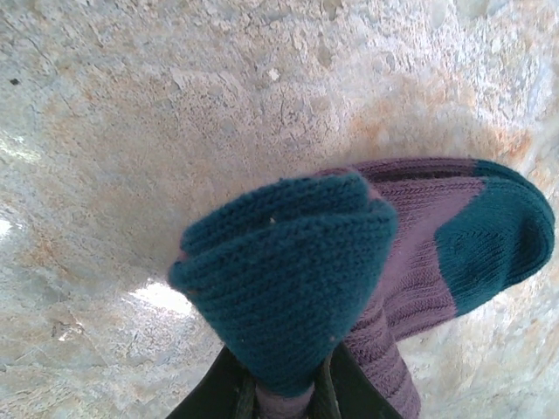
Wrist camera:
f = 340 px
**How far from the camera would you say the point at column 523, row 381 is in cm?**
22 cm.

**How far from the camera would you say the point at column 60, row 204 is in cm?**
9 cm.

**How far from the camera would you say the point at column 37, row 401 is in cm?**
10 cm.

